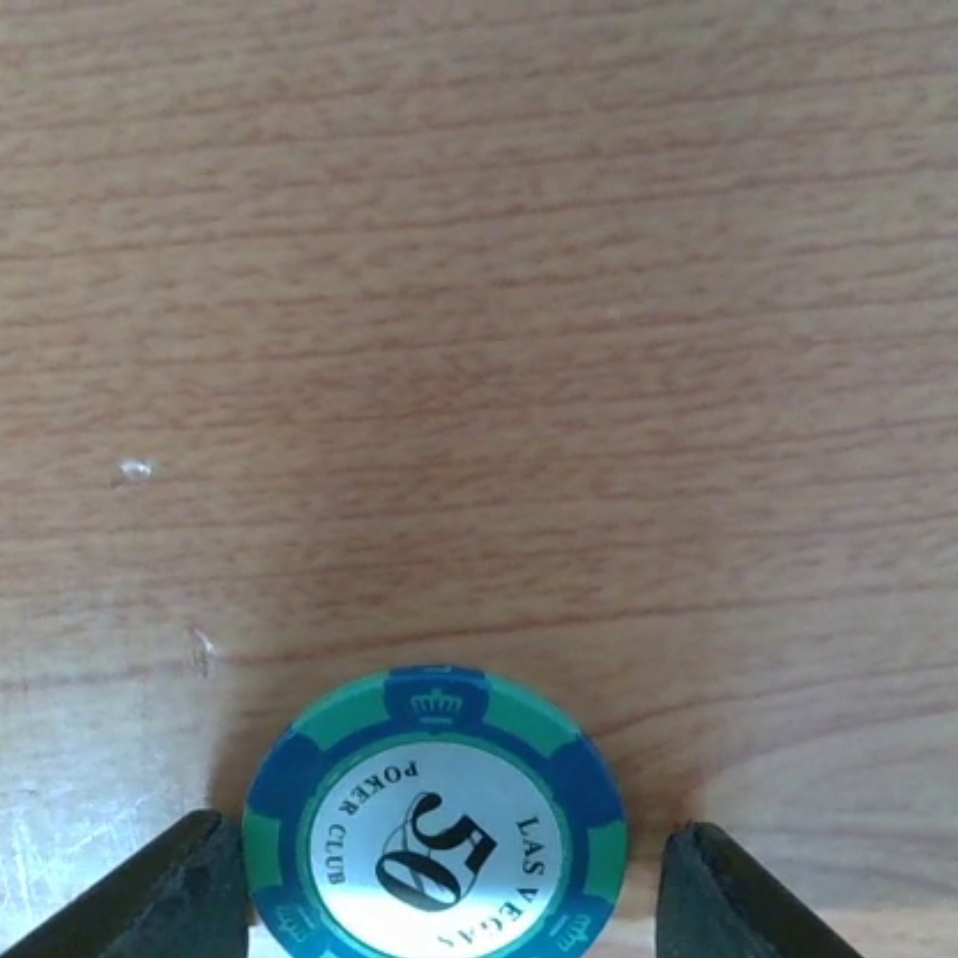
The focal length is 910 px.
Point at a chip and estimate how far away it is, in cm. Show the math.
Location: (436, 827)
Opposite edges: (245, 839), (625, 839)
Span in pixels = 625 - 245 = 380 px
Actual span ≈ 3.9 cm
Distance = focal length × actual span / span in pixels = 910 × 3.9 / 380 = 9.3 cm
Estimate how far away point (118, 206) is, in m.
0.08
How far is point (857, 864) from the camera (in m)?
0.10
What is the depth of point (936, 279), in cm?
8.1
